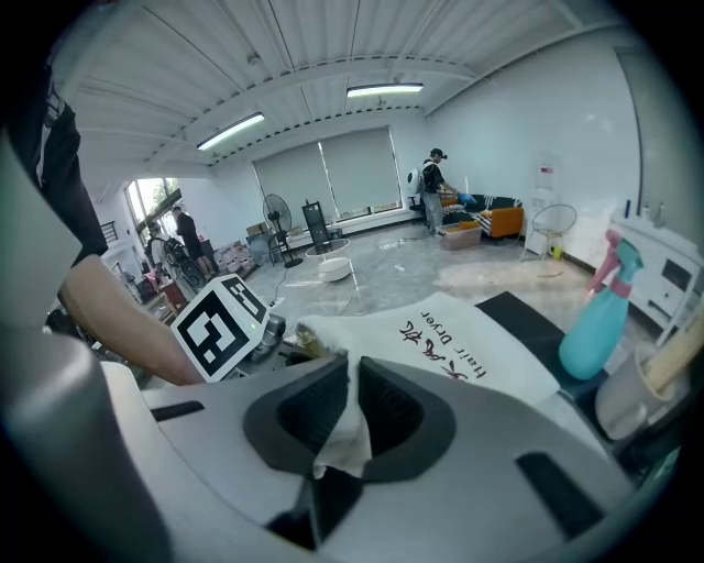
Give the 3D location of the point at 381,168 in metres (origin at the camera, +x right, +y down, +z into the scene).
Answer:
(0.665, -2.733, 3.684)

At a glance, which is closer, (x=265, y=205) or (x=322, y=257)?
(x=322, y=257)

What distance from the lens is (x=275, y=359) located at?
5.85 inches

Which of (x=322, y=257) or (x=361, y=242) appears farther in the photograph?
(x=361, y=242)

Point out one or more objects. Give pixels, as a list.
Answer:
- teal spray bottle (600, 318)

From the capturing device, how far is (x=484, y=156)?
2057 mm

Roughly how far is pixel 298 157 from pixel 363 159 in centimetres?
157.7

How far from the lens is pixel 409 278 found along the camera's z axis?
6.003ft

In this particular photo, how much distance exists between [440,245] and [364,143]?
10.237 feet

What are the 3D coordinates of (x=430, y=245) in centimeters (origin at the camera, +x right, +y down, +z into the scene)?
(121.9, -52.2, 250.2)

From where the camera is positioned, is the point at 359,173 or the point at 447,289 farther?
the point at 359,173

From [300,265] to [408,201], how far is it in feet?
10.136

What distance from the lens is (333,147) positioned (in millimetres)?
3370

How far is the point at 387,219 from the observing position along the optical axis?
159.25 inches

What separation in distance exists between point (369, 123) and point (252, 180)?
124.07 inches

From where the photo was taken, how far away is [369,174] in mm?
3729

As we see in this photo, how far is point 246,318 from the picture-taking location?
0.119 meters

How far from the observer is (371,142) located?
3369mm
